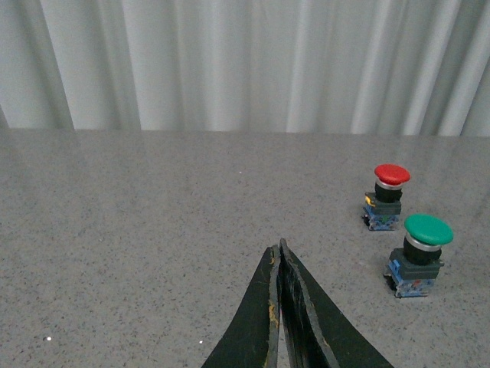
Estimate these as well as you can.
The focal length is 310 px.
Operator: To move the green button at (427, 229) to the centre of the picture, should it be slid left or right?
Robot: left
Operator: Turning the photo upside down by spinning it 180 degrees, on which side would the green button at (427, 229) appear, left or right?
Robot: left
Operator: Is the red button at (392, 174) neither right of the centre nor in the exact middle of the photo?
Robot: no
